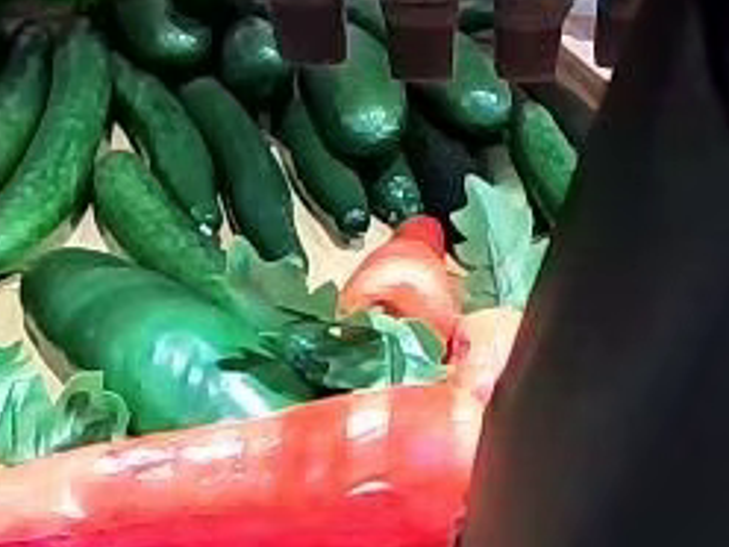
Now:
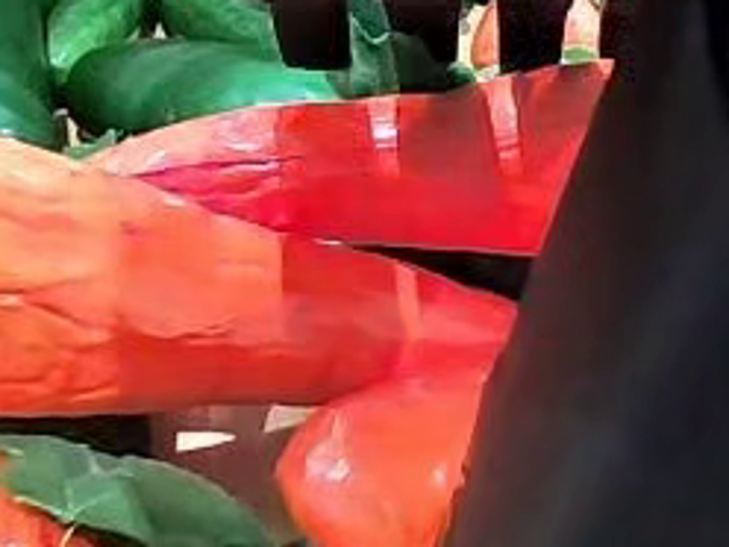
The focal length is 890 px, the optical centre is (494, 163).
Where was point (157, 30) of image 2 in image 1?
[87, 215]
